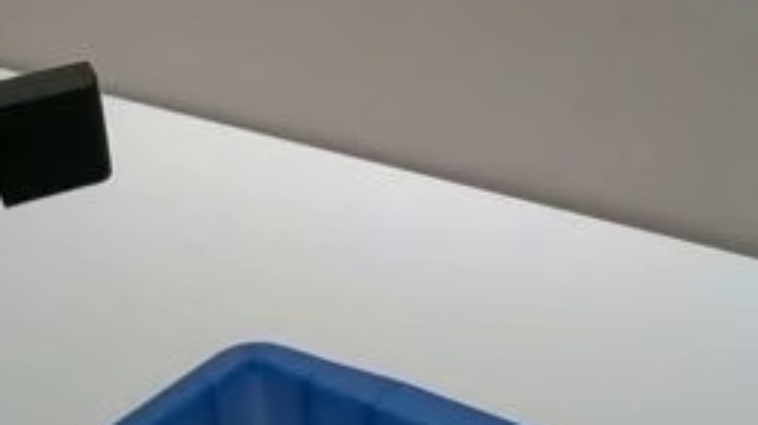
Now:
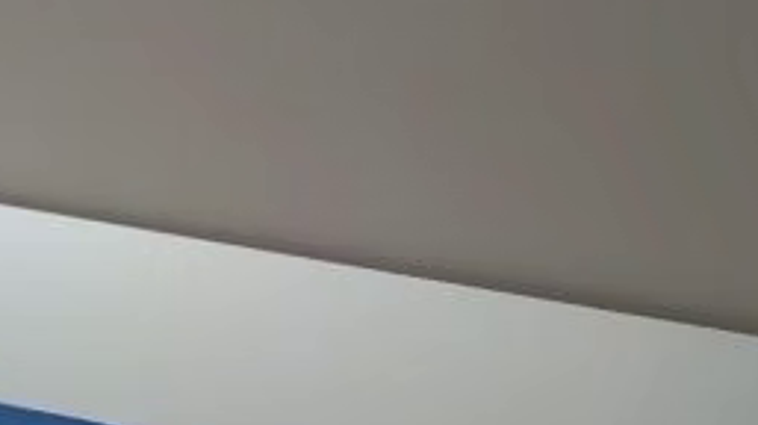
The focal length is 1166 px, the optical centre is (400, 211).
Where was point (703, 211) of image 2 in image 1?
out of view
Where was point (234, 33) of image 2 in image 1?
[750, 21]
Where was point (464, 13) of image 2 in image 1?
out of view
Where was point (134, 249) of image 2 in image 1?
[621, 249]
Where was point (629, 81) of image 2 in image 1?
out of view
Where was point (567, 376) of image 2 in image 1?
out of view
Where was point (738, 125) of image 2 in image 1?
out of view
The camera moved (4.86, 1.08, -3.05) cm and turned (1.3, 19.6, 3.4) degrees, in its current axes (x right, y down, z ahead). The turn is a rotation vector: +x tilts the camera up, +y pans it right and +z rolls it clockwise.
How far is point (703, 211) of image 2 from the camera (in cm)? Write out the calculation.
Same point in image 1: out of view, so can't triangulate
Estimated depth: about 53.4 cm
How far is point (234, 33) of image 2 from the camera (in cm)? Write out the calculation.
Same point in image 1: (750, 21)
Lens distortion: small
Without the rotation = (750, 21) rotated by (-1.3, -19.6, -3.4) degrees = (330, 47)
Disparity in x = 330 - 234 = 96 px
Pixels from centre = 330 - 400 = -70 px
Depth = (focal length * move right - pixels from centre * move ahead) / disparity = (1166 * 4.86 - (-70) * (-3.05)) / 96 = (5666.76 - 213.5) / 96 = 5453.26 / 96 = 56.8 cm
